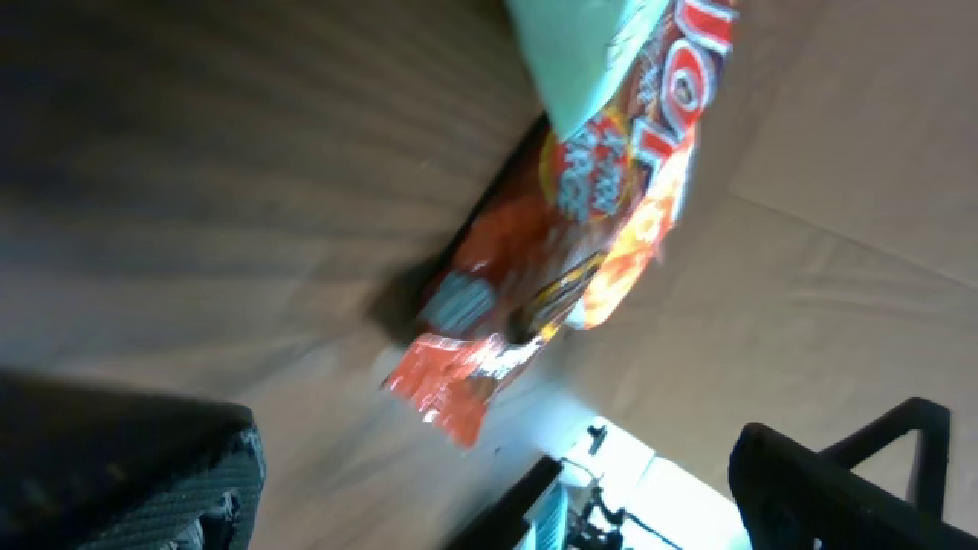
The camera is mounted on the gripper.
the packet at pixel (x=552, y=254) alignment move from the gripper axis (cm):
right: 1.6, up: 2.2
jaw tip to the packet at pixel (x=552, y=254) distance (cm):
5.1
